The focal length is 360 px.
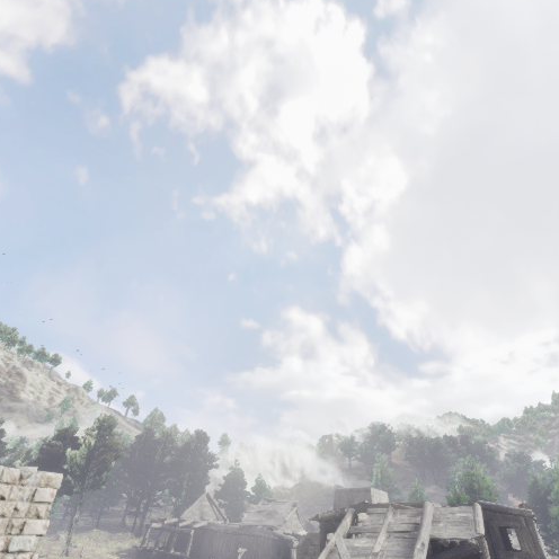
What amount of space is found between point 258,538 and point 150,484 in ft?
86.9

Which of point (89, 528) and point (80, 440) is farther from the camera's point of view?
point (89, 528)

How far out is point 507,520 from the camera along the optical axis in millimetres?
17556

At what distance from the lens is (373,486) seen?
5279cm

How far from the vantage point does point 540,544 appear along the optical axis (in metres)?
16.5

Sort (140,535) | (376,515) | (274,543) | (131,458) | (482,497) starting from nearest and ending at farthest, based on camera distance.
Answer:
(376,515) < (482,497) < (274,543) < (140,535) < (131,458)

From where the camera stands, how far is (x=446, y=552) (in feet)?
53.8

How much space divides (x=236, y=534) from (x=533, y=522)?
3493 centimetres

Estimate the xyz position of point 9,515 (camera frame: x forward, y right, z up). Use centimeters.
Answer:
(1136, -798, -707)

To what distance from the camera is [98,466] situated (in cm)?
4384

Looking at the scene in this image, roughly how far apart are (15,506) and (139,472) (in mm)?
58282

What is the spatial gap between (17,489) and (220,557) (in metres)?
38.6

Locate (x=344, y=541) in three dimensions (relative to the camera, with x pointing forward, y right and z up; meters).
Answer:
(18.49, 3.41, -13.45)

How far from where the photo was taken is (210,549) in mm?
42366

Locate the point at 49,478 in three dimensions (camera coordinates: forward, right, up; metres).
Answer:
(12.48, -7.53, -6.60)

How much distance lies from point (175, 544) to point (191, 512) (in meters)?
4.34

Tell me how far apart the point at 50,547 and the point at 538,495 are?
58.2 m

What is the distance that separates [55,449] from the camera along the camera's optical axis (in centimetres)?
4563

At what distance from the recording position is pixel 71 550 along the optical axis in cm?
4248

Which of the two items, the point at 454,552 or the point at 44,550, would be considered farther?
the point at 44,550

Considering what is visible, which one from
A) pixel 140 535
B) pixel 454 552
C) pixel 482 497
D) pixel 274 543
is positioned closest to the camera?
pixel 454 552

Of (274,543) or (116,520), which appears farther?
(116,520)

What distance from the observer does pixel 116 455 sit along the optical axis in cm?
4395
